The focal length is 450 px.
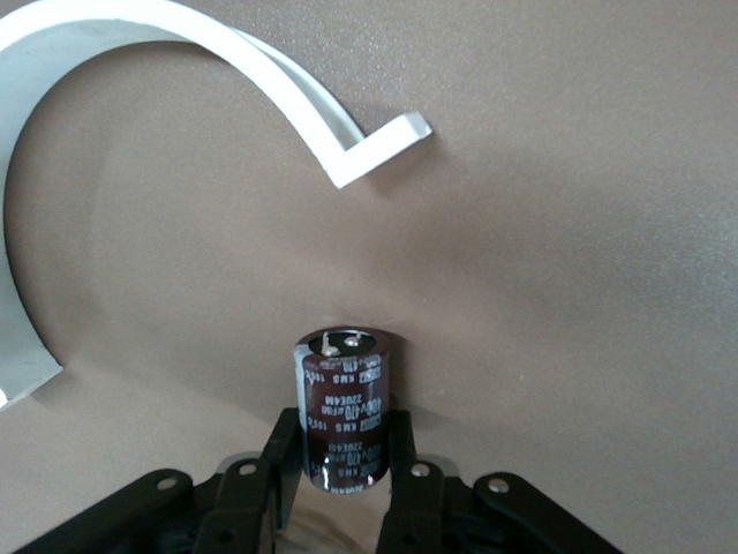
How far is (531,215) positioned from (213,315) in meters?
0.12

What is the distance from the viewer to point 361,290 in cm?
15.2

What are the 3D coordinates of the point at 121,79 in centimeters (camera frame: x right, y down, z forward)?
(-8.3, -6.7, 14.6)

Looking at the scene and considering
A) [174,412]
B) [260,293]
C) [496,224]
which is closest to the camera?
[496,224]

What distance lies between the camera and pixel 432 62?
0.13 metres

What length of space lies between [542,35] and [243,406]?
0.16 metres

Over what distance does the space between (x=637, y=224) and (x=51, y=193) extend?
19.9cm

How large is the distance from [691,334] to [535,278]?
50mm

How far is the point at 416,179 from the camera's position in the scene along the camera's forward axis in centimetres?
13.8

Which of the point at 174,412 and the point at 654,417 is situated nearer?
the point at 654,417

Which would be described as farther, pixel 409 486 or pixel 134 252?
pixel 134 252

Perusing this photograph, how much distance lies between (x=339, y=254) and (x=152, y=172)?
0.232 feet

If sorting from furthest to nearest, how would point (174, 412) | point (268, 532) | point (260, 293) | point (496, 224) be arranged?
point (174, 412), point (260, 293), point (496, 224), point (268, 532)

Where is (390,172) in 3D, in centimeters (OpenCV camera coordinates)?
(0.5, -3.4, 13.9)

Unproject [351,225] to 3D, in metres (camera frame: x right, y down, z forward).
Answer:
(-0.007, -0.018, 0.146)

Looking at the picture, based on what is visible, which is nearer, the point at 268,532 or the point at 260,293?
the point at 268,532

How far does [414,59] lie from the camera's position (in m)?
0.13

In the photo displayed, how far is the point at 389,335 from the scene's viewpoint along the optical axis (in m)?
0.15

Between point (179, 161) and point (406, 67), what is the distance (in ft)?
0.27

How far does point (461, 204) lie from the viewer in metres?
0.14

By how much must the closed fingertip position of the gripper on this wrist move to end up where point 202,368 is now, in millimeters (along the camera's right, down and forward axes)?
(-56, -29, 8)

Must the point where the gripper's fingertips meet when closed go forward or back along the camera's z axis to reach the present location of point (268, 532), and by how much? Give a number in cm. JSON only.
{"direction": "back", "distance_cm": 6.4}

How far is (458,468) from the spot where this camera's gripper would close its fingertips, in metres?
0.04

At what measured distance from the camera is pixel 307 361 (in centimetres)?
13.4

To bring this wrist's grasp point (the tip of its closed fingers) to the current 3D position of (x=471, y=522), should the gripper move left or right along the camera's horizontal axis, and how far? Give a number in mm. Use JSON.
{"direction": "right", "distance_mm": 34}

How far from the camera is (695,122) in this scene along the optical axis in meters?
0.12

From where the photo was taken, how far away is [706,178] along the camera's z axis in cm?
12.4
